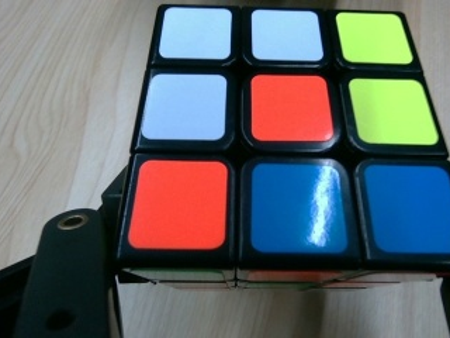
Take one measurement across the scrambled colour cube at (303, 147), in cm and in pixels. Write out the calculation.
Actual size ≈ 7.1 cm
Edges: (131, 145), (446, 149)
Size in the image = √((446 - 131)² + (149 - 145)²) = 315 px
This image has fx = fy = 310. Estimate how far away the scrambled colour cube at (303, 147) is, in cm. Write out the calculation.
Depth = focal length × actual size / size in the image = 310 × 7.1 / 315 = 7.0 cm
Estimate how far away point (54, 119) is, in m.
0.17
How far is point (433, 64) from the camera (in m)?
0.17
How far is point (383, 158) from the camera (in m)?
0.07
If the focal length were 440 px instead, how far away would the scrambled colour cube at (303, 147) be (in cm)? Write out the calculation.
Depth = focal length × actual size / size in the image = 440 × 7.1 / 315 = 9.9 cm
